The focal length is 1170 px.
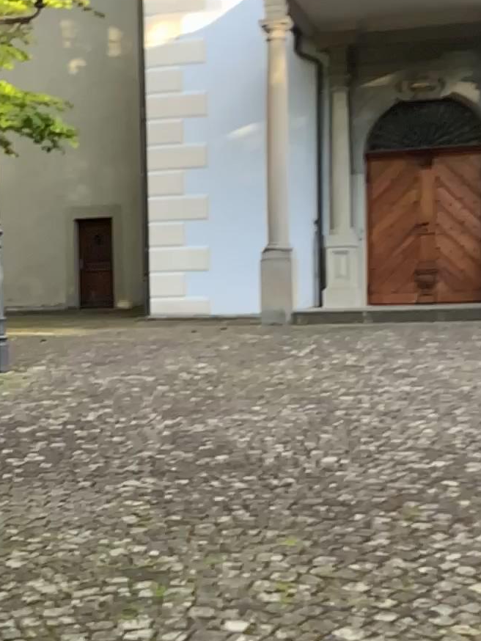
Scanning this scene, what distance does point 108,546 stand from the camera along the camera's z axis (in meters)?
4.43

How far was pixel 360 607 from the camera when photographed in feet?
11.9

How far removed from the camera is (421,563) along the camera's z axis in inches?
159

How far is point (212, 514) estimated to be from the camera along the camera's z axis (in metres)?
4.91

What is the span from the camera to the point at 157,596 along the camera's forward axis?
3.81 metres

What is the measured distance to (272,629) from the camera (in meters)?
3.46
